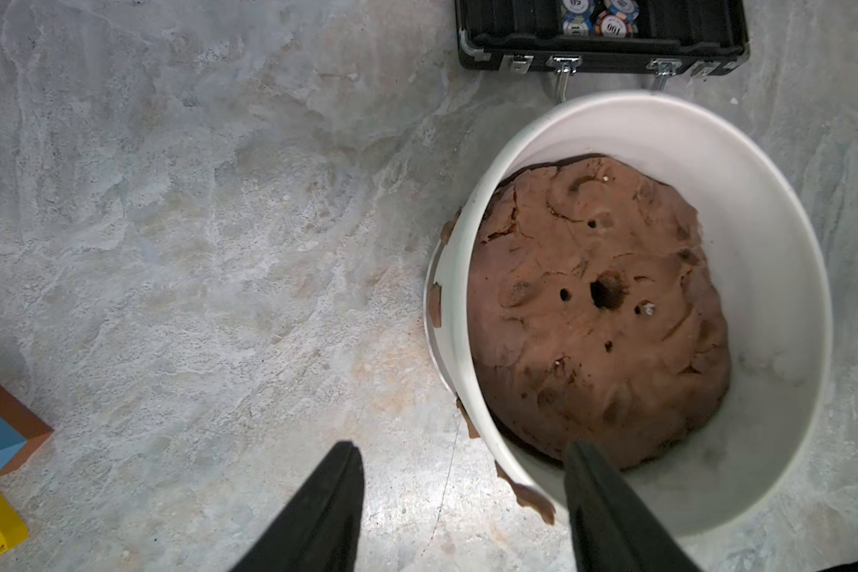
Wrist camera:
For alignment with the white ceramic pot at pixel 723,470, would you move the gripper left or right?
right
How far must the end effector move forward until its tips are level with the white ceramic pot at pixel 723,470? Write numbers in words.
six centimetres
